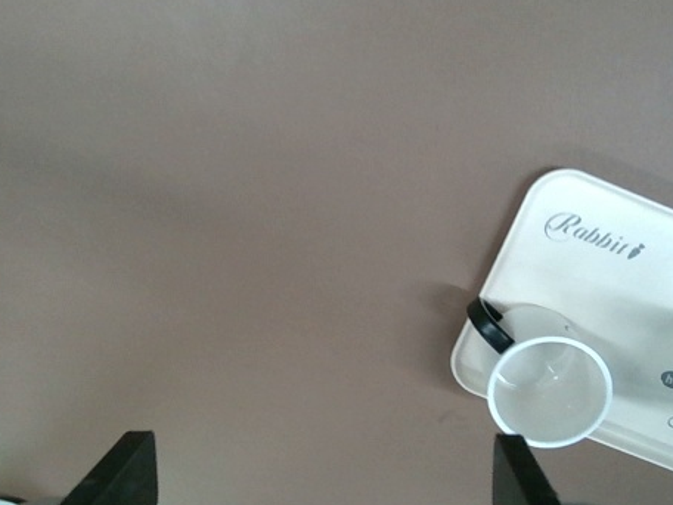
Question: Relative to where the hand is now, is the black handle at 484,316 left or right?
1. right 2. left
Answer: 1. right

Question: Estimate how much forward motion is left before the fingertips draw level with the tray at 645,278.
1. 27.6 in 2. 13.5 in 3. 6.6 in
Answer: 2. 13.5 in

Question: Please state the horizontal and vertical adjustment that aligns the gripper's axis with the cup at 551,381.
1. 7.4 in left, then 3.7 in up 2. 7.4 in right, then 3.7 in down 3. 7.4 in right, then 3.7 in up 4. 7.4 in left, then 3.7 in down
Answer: 2. 7.4 in right, then 3.7 in down

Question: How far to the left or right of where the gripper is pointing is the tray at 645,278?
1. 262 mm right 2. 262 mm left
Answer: 1. 262 mm right

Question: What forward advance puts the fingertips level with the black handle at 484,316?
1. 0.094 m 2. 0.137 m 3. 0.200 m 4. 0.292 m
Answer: 4. 0.292 m

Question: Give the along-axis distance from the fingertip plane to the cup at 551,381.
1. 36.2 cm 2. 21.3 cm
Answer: 1. 36.2 cm

